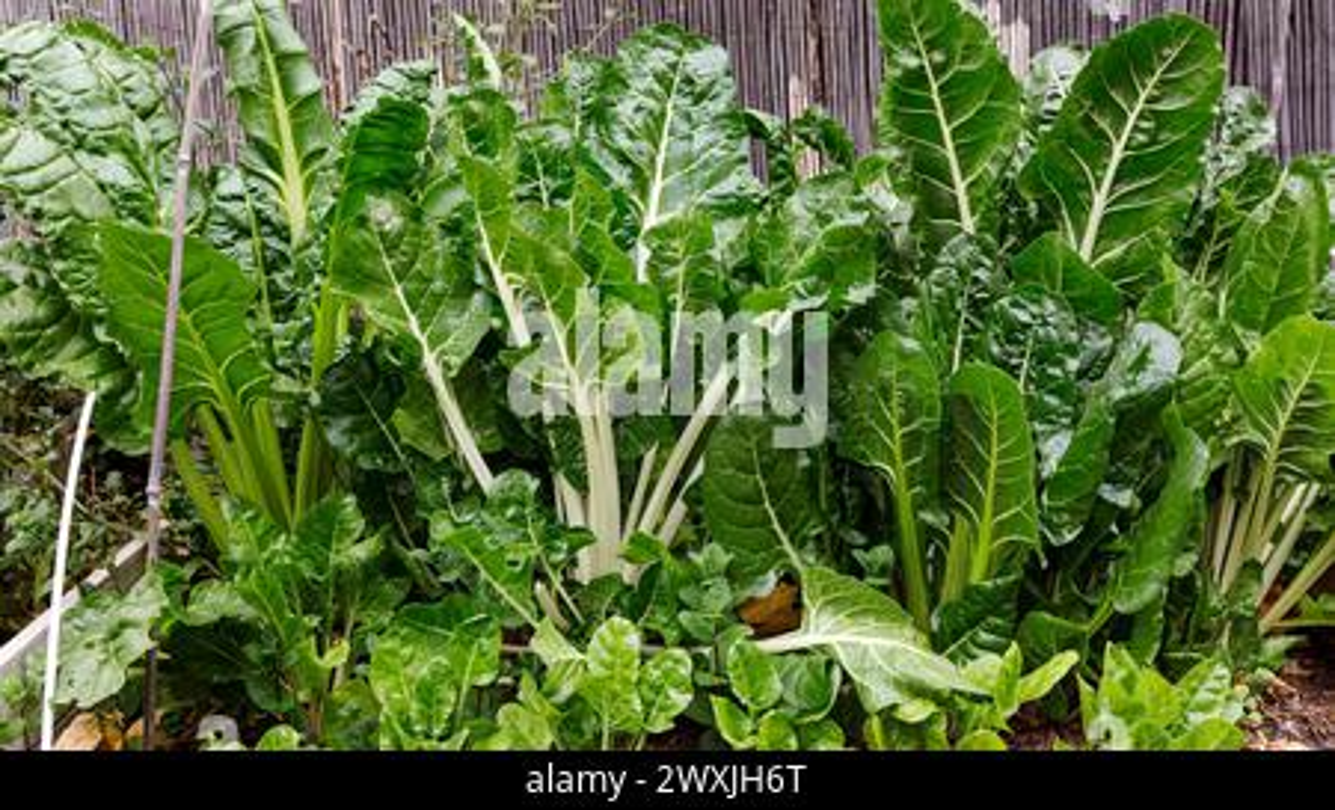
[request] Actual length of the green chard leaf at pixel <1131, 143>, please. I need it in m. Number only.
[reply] 0.38
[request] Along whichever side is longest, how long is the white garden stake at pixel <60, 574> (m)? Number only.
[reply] 0.41
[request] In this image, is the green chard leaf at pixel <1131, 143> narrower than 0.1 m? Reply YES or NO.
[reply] NO
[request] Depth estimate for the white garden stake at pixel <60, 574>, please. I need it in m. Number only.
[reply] 2.41
